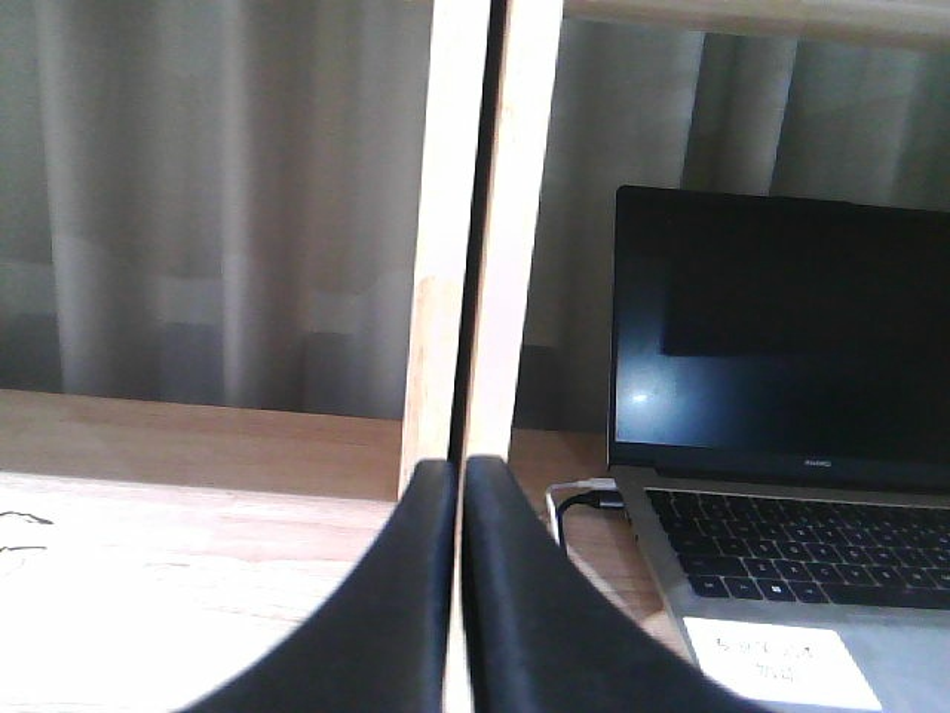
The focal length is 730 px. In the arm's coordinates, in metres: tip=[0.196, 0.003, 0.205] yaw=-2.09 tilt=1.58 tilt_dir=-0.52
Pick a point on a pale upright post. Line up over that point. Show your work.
Pale upright post: at (460, 223)
Going straight down, the gripper lands at: (447, 635)
Error right in the picture ≈ 0.003 m
Error up in the picture ≈ 0.160 m
Picture right, in the arm's axes = (cos(yaw), sin(yaw)) = (cos(-2.09), sin(-2.09)) = (-0.496, -0.868)
Picture up, in the arm's axes = (-sin(yaw), cos(yaw)) = (0.868, -0.496)
Move = error right × picture right + error up × picture up = 0.003 × (-0.496, -0.868) + 0.160 × (0.868, -0.496) = (0.137, -0.082) m
Goal = tip + move = (0.196, 0.003) + (0.137, -0.082) = (0.333, -0.079) m
Length of the move = √(0.137² + (-0.082)²) = 0.160 m
Lined up to begin with (within 0.02 m)? 0.160 ≥ 0.02, so no
